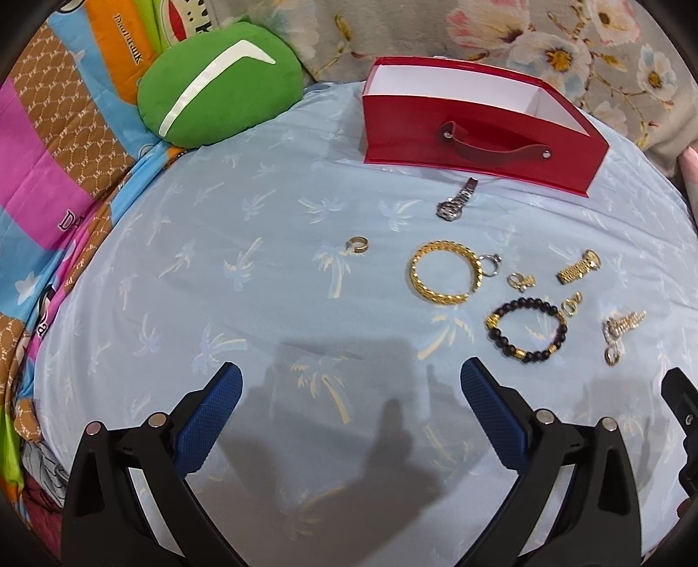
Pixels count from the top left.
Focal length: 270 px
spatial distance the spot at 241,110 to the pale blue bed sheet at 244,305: 42.8cm
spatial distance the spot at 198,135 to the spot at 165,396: 46.7cm
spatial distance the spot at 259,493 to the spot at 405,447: 9.8cm
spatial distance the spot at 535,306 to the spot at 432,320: 8.9cm
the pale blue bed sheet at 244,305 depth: 20.6cm
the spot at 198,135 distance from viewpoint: 40.2cm
